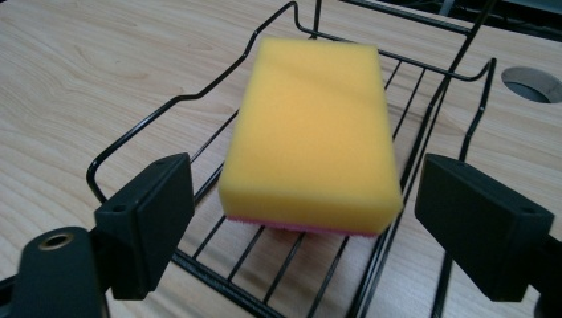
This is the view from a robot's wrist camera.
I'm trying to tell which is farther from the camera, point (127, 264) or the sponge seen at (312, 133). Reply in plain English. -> The sponge seen at (312, 133) is deeper.
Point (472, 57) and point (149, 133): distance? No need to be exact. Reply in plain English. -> I get 29 cm.
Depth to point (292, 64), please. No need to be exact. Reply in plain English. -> About 15 cm from the camera.
